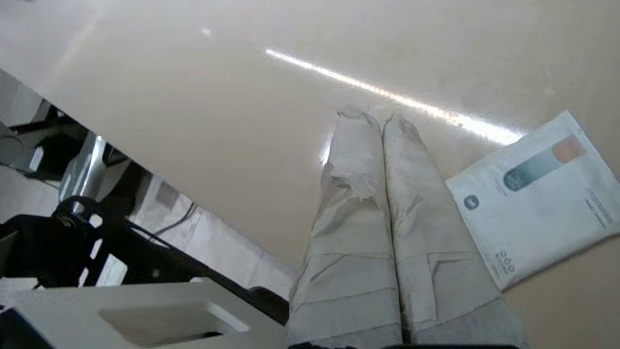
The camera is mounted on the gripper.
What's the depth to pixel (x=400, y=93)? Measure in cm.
I'd say 40.0 centimetres.
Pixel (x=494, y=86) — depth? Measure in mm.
It's about 355 millimetres away.
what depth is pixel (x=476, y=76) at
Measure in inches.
It's roughly 14.3 inches from the lens.
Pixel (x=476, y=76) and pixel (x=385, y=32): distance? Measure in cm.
Estimated: 10.4 centimetres.
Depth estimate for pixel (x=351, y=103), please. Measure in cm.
Maybe 42.4 centimetres.
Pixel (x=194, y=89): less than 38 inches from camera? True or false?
true
